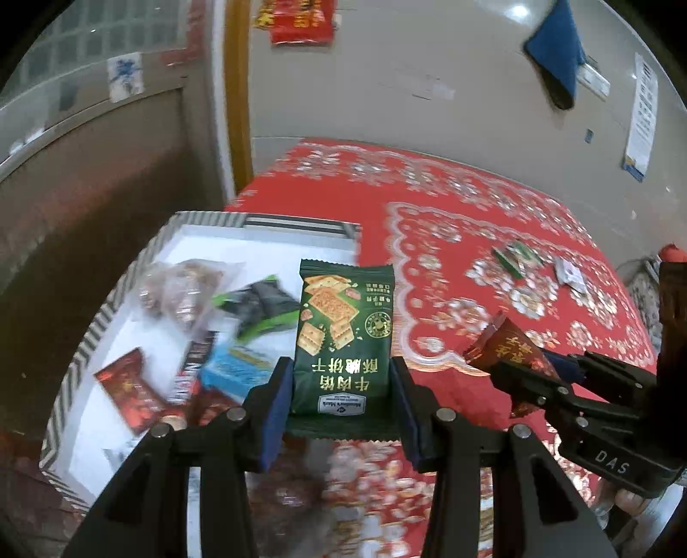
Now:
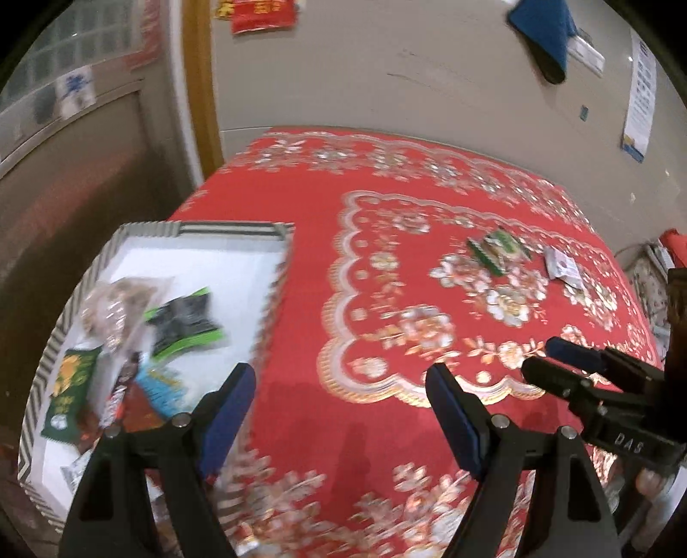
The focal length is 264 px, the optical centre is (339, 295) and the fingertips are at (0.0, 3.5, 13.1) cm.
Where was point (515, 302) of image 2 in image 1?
[533, 300]
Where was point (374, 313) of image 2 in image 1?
[428, 302]
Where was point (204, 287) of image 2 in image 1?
[272, 275]
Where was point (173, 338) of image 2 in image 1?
[259, 317]
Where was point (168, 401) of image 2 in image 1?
[252, 379]
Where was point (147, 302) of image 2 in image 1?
[217, 285]
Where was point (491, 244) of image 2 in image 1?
[513, 252]
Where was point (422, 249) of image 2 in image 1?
[457, 254]
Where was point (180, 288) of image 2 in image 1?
[247, 274]
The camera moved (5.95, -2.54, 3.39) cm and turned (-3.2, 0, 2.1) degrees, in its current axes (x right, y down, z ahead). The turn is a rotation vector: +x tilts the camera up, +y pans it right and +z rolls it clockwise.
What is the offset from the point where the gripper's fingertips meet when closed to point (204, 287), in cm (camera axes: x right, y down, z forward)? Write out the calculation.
In image 1: (272, 275)
Lens distortion: too large to triangulate
Depth by eye ≈ 20.9 cm
Right of the camera ≈ -11.8 cm
Down from the camera ≈ -0.7 cm
From the fingertips = (right, down, depth) - fingertips = (-11.8, -0.7, 20.9) - (0.0, 3.5, 13.1) = (-11.8, -4.2, 7.8) cm
Between the fingers? no
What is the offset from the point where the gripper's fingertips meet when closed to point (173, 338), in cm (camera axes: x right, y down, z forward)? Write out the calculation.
In image 1: (259, 317)
Lens distortion: too large to triangulate
Depth by eye ≈ 16.2 cm
Right of the camera ≈ -12.0 cm
Down from the camera ≈ 3.1 cm
From the fingertips = (right, down, depth) - fingertips = (-12.0, 3.1, 16.2) - (0.0, 3.5, 13.1) = (-12.0, -0.4, 3.1) cm
Between the fingers? no
